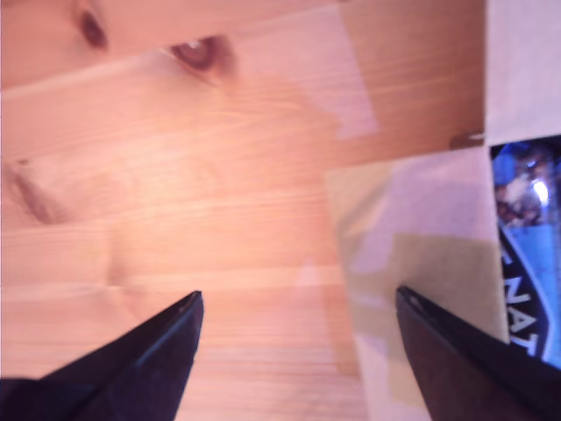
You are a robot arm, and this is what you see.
Operator: At what distance from the camera does the spot at (116, 368) appear, in cm?
Robot: Roughly 8.4 centimetres.
Operator: please estimate depth for the spot at (528, 63)
[cm]
Robot: Roughly 9.6 centimetres.
Operator: what is distance of the spot at (491, 225) to the camera
[cm]
Robot: Roughly 11.7 centimetres.
Operator: Pick the nearer of the spot at (76, 356) and the spot at (139, 343).
Robot: The spot at (139, 343).
Operator: Distance of the spot at (285, 258) from camera < 30 centimetres? True or false?
Robot: True.
Operator: What distance is the spot at (452, 118) from the camera at, in cm?
Robot: Roughly 19.5 centimetres.
